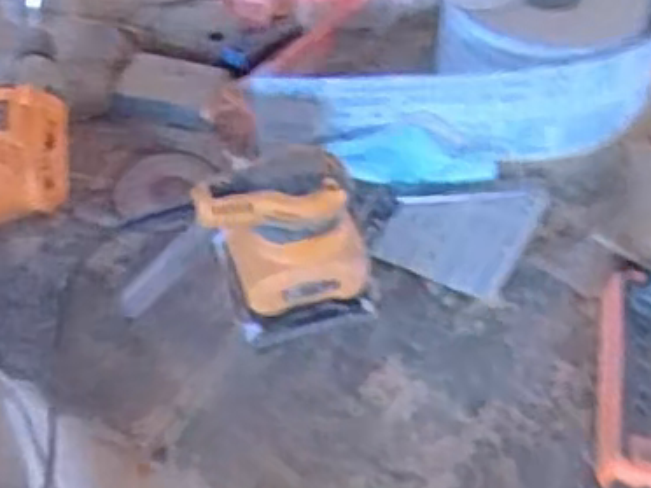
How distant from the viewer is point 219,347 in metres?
0.831

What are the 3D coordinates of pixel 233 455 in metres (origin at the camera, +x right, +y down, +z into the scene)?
(-0.064, 0.149, 0.754)

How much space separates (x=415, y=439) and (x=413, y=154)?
282mm

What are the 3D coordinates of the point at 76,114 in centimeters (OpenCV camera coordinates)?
(-23.7, -12.4, 100.9)

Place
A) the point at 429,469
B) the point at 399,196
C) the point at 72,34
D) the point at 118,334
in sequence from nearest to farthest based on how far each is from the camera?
the point at 429,469 < the point at 118,334 < the point at 399,196 < the point at 72,34

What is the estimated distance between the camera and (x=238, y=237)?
2.687 ft

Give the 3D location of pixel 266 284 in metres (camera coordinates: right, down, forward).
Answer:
(-0.044, 0.030, 0.802)

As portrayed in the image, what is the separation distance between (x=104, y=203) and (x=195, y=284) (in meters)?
0.126

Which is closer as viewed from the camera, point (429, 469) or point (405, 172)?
point (429, 469)

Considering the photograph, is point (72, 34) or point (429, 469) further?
point (72, 34)

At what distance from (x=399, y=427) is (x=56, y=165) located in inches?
14.70

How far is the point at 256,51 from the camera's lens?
1058 millimetres

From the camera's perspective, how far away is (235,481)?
2.440 feet

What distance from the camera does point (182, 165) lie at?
95.8 centimetres

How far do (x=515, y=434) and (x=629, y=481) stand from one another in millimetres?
95

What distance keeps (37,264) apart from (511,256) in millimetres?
399

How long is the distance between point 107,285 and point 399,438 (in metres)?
0.275

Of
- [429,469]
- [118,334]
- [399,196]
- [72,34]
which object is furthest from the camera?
[72,34]

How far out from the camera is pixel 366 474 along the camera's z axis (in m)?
0.750

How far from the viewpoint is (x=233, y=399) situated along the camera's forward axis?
0.799m

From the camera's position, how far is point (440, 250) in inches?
35.98

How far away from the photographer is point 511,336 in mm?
843

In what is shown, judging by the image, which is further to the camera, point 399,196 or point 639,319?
point 399,196
